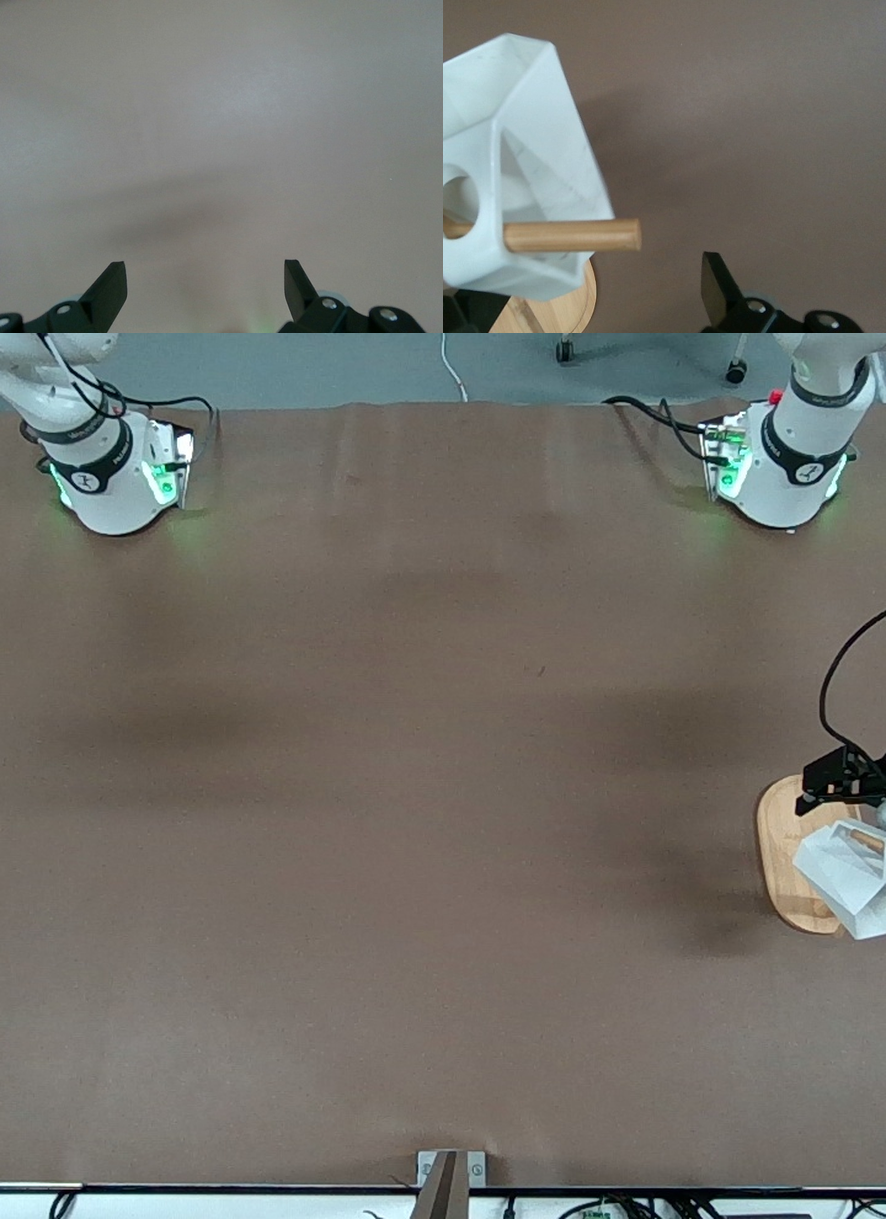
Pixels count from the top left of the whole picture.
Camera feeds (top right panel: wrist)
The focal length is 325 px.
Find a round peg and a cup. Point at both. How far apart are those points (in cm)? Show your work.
Round peg: at (576, 236), depth: about 9.9 cm
Cup: at (525, 137), depth: about 11.6 cm
Gap in the image plane: about 3.7 cm
Depth gap = 11.6 - 9.9 = 1.7 cm
Straight-line distance = sqrt(gap in the image plane^2 + depth gap^2) = sqrt(3.7^2 + 1.7^2) = 4.1 cm
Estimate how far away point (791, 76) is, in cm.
44.8
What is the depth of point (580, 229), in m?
0.100
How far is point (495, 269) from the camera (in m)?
0.096
